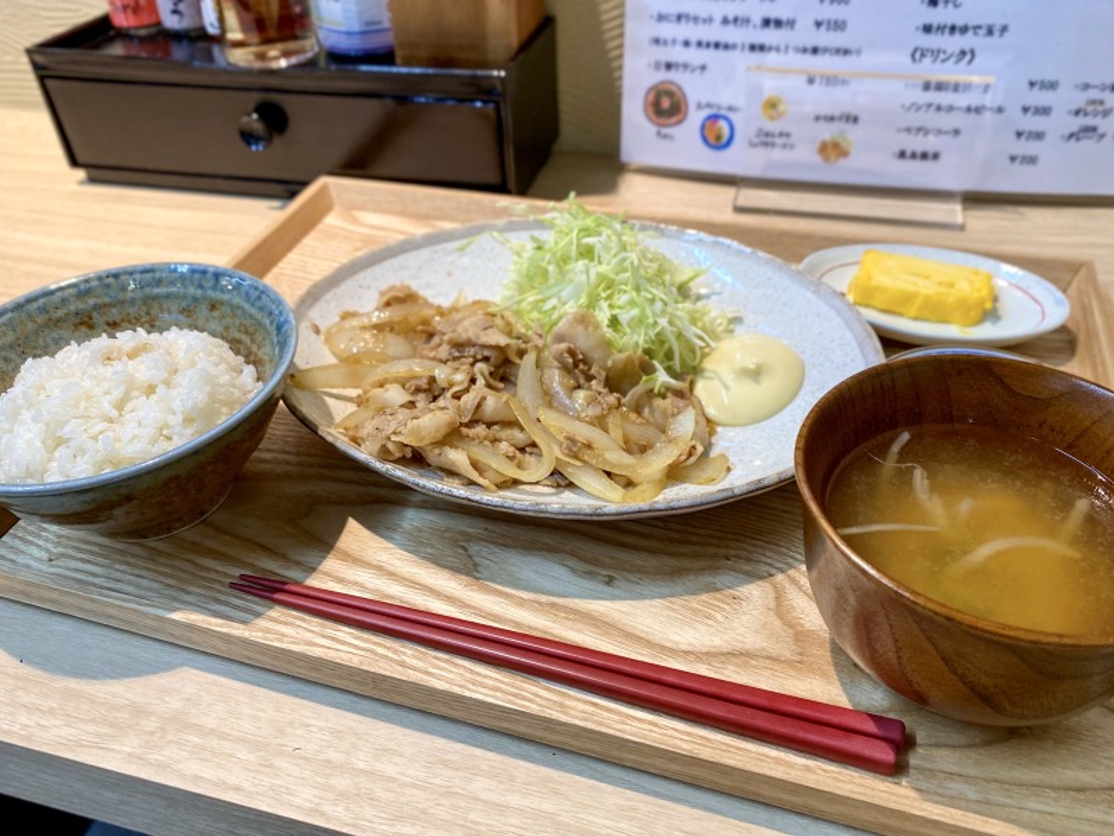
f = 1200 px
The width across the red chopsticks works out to 1.3 centimeters.
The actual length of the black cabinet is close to 26.8 centimeters.
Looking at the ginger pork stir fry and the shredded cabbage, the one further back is the shredded cabbage.
